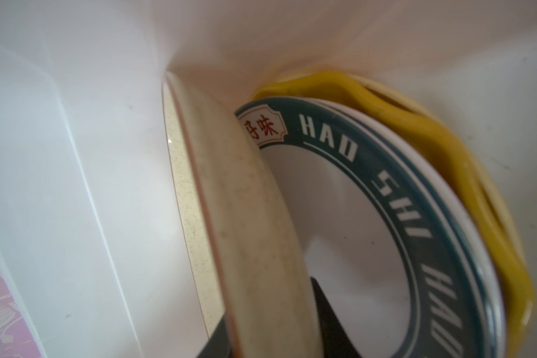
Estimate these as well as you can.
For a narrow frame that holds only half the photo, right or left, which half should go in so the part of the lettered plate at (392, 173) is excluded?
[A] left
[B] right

[A] left

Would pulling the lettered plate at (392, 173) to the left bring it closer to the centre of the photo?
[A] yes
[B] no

[A] yes

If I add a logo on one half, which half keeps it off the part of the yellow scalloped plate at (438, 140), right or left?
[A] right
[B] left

[B] left

